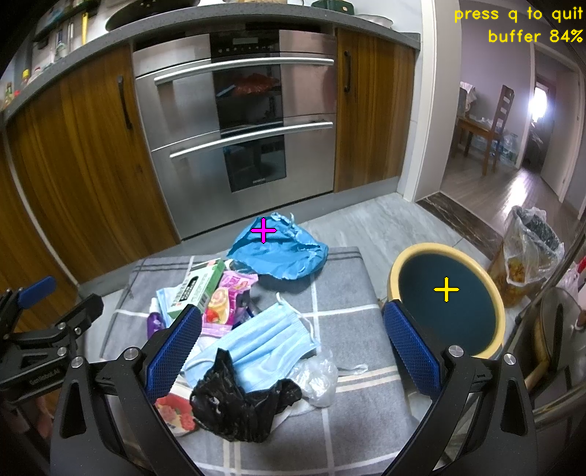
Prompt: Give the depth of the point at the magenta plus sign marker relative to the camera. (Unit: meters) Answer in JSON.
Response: {"value_m": 0.446}

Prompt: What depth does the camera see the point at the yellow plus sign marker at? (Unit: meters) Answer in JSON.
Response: {"value_m": 0.414}

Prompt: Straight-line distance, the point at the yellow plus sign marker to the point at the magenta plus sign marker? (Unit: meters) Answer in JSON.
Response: {"value_m": 0.423}

